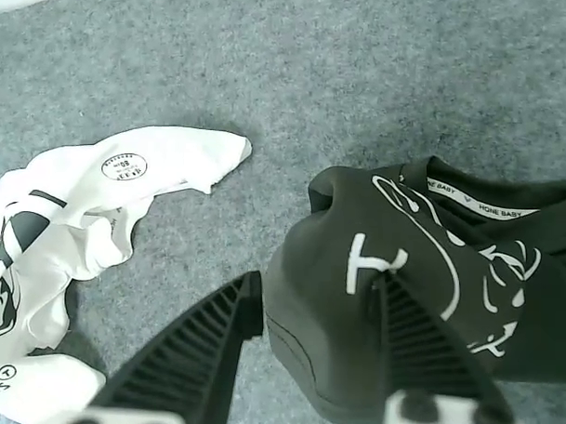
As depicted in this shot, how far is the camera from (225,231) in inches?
12.75

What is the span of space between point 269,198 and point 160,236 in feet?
0.31

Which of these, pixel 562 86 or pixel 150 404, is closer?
pixel 150 404

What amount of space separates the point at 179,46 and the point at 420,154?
0.22m

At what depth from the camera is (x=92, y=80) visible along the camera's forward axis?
1.243 ft

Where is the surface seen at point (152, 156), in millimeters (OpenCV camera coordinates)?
(-95, -41, 309)

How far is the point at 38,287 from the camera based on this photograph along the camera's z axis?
0.32m

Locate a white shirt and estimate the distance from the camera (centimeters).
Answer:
(84, 211), 31.0 centimeters

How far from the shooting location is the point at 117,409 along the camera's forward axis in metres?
0.08

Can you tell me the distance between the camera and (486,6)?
29.7 cm

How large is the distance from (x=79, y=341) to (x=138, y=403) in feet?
0.99

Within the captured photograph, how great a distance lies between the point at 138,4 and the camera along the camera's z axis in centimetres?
37.8

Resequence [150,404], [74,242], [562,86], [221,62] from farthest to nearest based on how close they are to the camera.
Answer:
[221,62] → [74,242] → [562,86] → [150,404]

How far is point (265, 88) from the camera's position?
0.33 meters

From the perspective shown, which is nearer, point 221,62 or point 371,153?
point 371,153

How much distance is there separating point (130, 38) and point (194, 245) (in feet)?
0.65

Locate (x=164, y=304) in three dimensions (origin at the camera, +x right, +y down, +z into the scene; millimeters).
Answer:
(-93, 72, 328)

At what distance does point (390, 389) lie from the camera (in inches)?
3.26
